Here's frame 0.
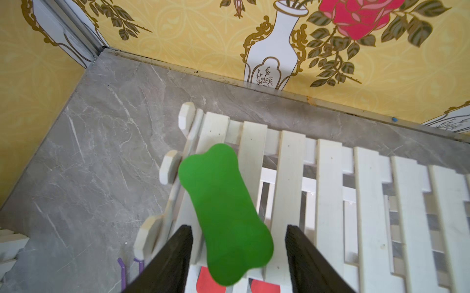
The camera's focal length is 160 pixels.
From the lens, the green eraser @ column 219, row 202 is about 9.9 cm away.
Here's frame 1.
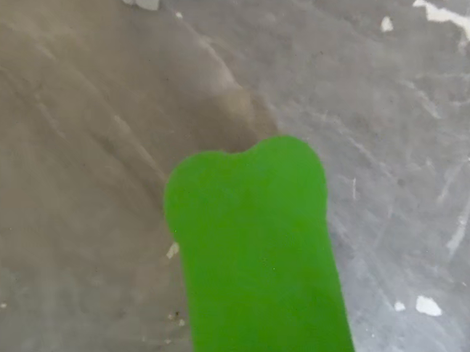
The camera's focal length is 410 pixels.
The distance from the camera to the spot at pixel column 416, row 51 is 12.4 cm.
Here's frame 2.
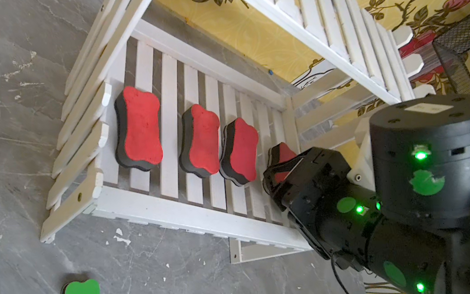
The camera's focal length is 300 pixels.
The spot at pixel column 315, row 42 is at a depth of 26.0 cm.
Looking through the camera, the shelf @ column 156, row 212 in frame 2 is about 24.9 cm away.
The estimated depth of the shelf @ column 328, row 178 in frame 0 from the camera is 12.8 cm.
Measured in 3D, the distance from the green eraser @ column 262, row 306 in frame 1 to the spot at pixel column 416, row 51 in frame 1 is 8.8 cm.
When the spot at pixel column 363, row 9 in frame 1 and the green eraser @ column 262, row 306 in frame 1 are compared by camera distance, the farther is the spot at pixel column 363, row 9 in frame 1.
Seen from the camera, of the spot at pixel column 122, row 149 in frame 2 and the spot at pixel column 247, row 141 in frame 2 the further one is the spot at pixel column 247, row 141 in frame 2.
